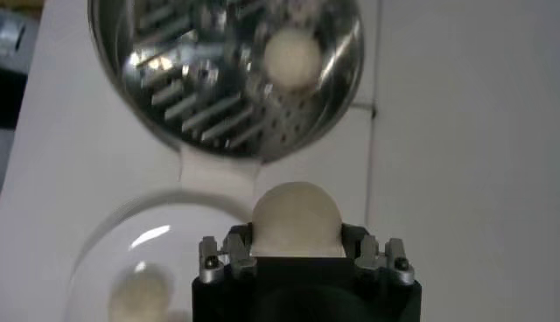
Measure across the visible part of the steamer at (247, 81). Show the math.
Real size ≈ 30.4 cm
Edges: (112, 81), (360, 81)
Apparent size = 360 − 112 = 248 px
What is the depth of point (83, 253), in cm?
44.7
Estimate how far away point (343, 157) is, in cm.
59.9
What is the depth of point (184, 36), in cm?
38.5
